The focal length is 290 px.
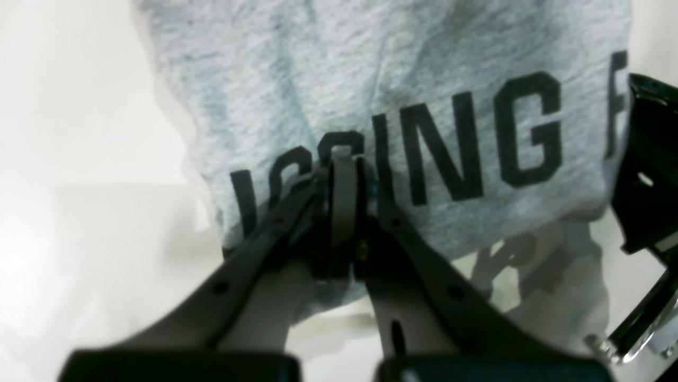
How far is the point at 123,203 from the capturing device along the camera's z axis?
4.17 inches

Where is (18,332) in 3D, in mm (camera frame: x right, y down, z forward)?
(-120, 51, 103)

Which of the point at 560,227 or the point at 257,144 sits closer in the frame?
the point at 257,144

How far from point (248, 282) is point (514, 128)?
136 millimetres

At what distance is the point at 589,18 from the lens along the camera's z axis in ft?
0.42

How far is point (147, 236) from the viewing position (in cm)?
11.0

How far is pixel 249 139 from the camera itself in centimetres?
10.8

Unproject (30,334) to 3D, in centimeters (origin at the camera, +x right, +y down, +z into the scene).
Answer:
(-11.7, 5.2, 10.4)

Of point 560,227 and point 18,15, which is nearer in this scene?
point 18,15

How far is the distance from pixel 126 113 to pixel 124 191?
2.8 cm

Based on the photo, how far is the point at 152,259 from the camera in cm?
11.2

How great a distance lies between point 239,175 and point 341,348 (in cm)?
10.1

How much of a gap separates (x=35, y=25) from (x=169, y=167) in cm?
5.8

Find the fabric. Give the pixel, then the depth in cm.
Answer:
(424, 79), 12.0 cm

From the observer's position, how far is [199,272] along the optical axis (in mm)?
119

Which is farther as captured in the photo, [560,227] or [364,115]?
[560,227]

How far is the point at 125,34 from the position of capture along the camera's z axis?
98 millimetres

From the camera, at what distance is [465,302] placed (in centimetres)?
6.2
